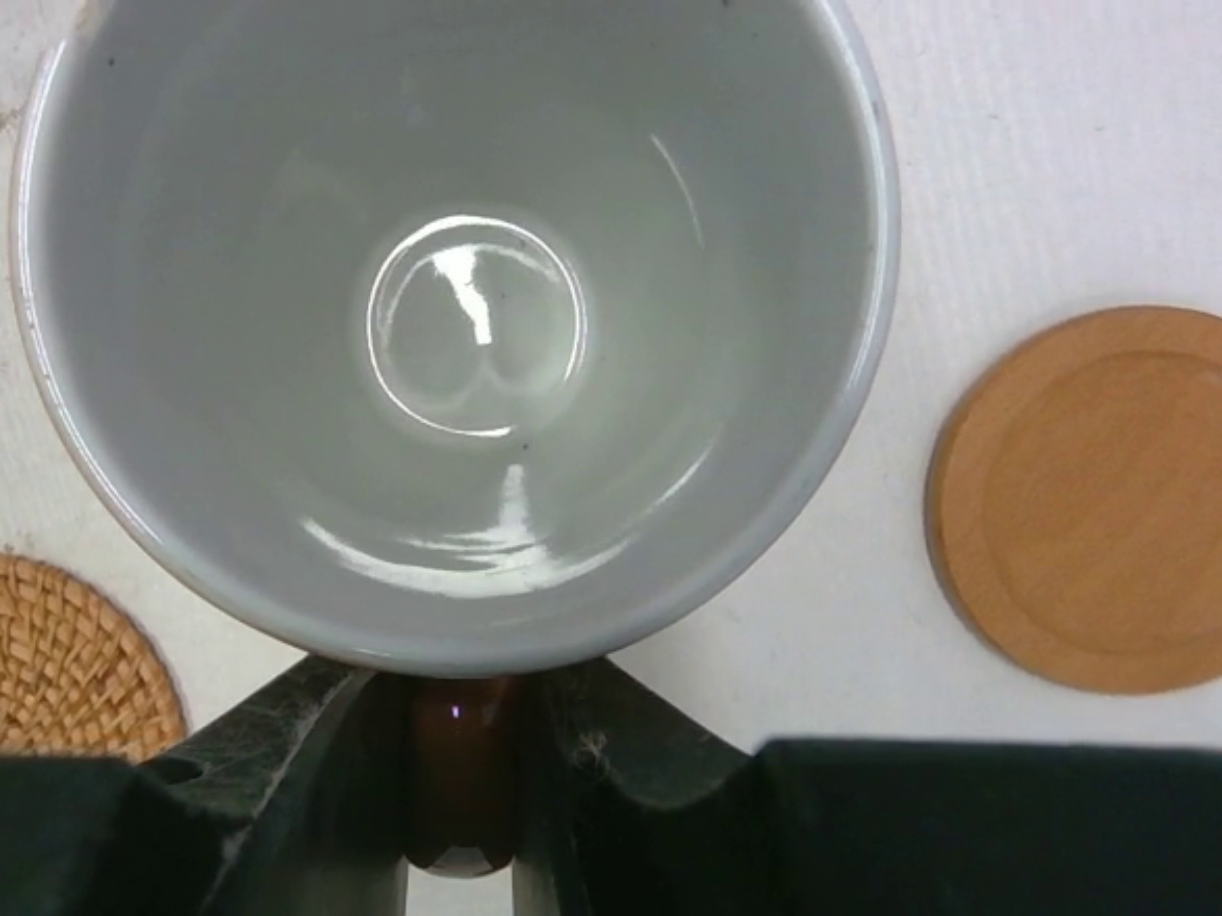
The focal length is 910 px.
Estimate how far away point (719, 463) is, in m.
0.098
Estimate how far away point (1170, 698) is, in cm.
21.4
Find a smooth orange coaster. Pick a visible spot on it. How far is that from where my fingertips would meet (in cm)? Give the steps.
Where the fingertips would meet: pixel (460, 609), depth ≈ 14.9 cm
Smooth orange coaster: pixel (1137, 488), depth ≈ 20.6 cm
Ahead = object depth - fingertip depth = 20.6 - 14.9 = 5.7 cm
Right of the fingertips ≈ 15.5 cm
Down from the fingertips ≈ -2.1 cm
Straight-line distance = sqrt(ahead^2 + right^2 + down^2) = sqrt(5.7^2 + 15.5^2 + (-2.1)^2) = 16.6 cm
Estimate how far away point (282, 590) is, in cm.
9.1
